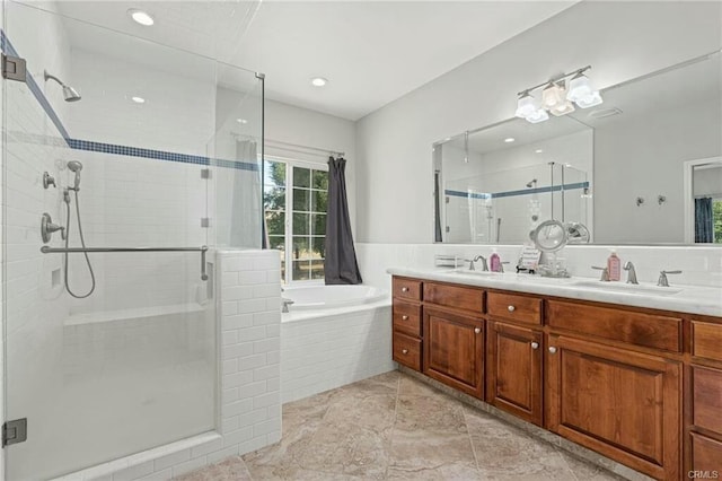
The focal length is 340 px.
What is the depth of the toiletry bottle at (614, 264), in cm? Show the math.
Edges: (614, 251), (614, 281)
Real size ≈ 16.4 cm
Size in pixels = 281 − 251 = 30 px
Distance = focal length × real size ÷ size in pixels = 340 × 16.4 ÷ 30 = 185.9 cm
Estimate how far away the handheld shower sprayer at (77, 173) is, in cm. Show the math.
Edges: (74, 160), (77, 191)
Real size ≈ 18.2 cm
Size in pixels = √((77 − 74)² + (191 − 160)²) = 31 px
Distance = focal length × real size ÷ size in pixels = 340 × 18.2 ÷ 31 = 199.6 cm
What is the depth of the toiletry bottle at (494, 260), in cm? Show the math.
Edges: (494, 251), (496, 272)
Real size ≈ 15.8 cm
Size in pixels = √((496 − 494)² + (272 − 251)²) = 21 px
Distance = focal length × real size ÷ size in pixels = 340 × 15.8 ÷ 21 = 255.8 cm
